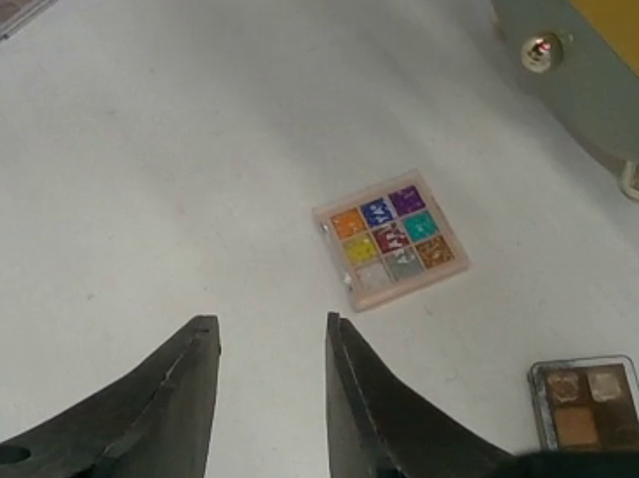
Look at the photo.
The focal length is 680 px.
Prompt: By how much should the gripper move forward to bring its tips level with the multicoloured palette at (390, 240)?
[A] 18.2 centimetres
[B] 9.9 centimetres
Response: A

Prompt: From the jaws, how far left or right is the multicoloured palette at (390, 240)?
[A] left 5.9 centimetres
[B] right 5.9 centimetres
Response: B

